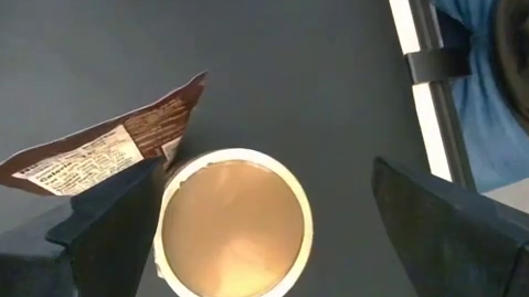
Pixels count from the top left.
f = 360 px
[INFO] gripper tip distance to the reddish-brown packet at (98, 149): 0.067 meters
